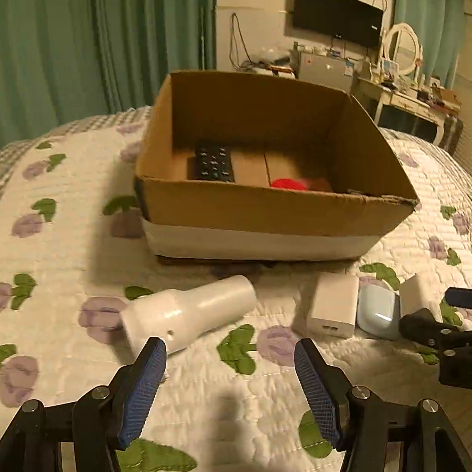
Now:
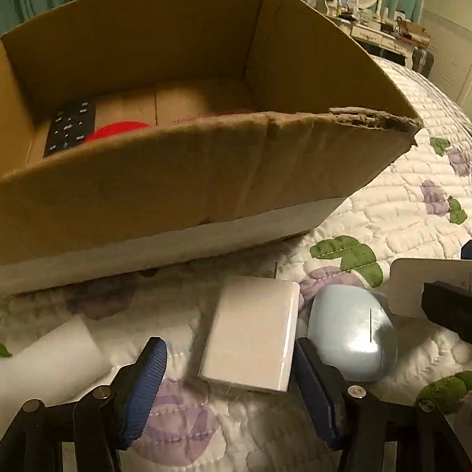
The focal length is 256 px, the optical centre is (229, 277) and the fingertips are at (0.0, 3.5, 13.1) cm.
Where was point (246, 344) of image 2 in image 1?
[332, 304]
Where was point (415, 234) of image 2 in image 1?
[421, 266]
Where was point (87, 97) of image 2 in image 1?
[216, 141]
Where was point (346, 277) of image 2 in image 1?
[379, 282]
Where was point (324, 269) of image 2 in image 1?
[367, 276]
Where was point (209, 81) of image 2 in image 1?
[299, 152]
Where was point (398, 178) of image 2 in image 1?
[413, 233]
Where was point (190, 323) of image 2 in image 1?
[294, 297]
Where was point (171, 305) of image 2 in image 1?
[283, 286]
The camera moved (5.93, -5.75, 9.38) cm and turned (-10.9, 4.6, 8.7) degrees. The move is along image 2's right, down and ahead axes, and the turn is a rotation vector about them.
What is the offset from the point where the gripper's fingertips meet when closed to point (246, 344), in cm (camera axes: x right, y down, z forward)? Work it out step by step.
Match in image 1: (332, 304)
Lens distortion: small
Without the rotation = (332, 304) rotated by (10.9, -4.6, -8.7) degrees = (308, 241)
Disparity in y = 241 - 344 = -103 px
Pixels from centre = 241 - 277 = -36 px
Depth = (focal length * move down - pixels from centre * move ahead) / disparity = (256 * (-5.75) - (-36) * 9.38) / (-103) = (-1472 - (-337.68)) / (-103) = -1134.32 / (-103) = 11.0 cm
Right of the camera = (x - centre x) * depth / focal length = (246 - 229) * 11.0 / 256 = 0.7 cm
Down from the camera = (y - centre y) * depth / focal length = (344 - 277) * 11.0 / 256 = 2.9 cm
Offset = (right, down, depth) - fingertips = (0.7, 2.9, 11.0) - (0.0, 3.5, 13.1) = (0.7, -0.6, -2.1) cm
Between the fingers? maybe
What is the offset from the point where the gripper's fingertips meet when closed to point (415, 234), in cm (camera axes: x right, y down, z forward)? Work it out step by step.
Match in image 1: (421, 266)
Lens distortion: too large to triangulate
Depth by eye ≈ 15.0 cm
Right of the camera ≈ 13.8 cm
Down from the camera ≈ -3.2 cm
Offset = (right, down, depth) - fingertips = (13.8, -3.2, 15.0) - (0.0, 3.5, 13.1) = (13.8, -6.7, 1.9) cm
Between the fingers? no
